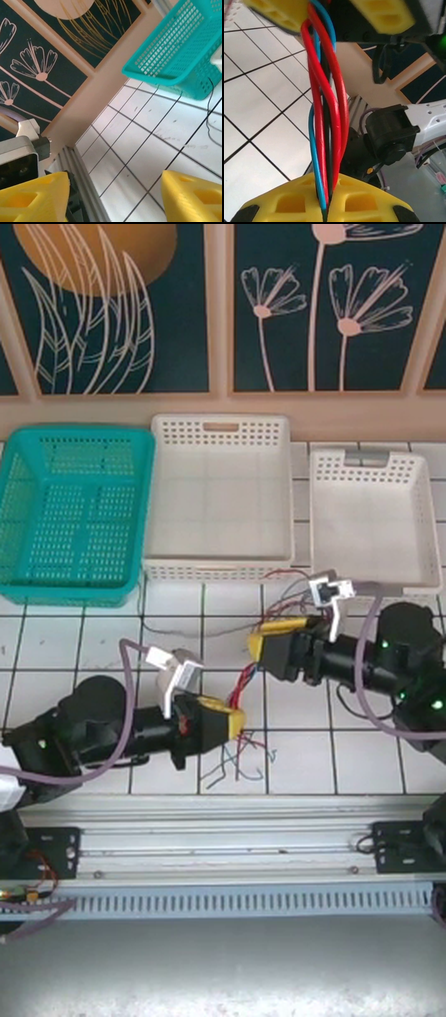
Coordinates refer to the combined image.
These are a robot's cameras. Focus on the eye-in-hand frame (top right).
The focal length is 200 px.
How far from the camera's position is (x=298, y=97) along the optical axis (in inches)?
17.45

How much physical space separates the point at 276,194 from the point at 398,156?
31.7 centimetres

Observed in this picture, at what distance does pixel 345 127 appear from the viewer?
70 mm

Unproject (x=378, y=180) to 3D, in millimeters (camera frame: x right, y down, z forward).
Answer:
(97, 155, 466)

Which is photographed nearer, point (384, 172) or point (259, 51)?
point (259, 51)

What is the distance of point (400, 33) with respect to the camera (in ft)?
0.32

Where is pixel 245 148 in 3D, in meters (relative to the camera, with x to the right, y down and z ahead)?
(-0.126, 0.053, 0.280)

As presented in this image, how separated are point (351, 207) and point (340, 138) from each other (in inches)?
1.02

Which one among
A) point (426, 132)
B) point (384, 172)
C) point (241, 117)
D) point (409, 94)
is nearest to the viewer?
point (241, 117)

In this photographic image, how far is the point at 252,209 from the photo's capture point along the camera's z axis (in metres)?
0.06

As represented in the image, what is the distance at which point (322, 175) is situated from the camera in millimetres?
66

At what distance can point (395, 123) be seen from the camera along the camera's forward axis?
0.35m

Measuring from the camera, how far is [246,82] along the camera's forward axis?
35.6 centimetres

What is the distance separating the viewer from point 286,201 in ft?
0.24

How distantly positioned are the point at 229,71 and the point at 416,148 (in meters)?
0.62

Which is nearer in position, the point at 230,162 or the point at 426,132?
the point at 230,162

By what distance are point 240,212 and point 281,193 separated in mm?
15
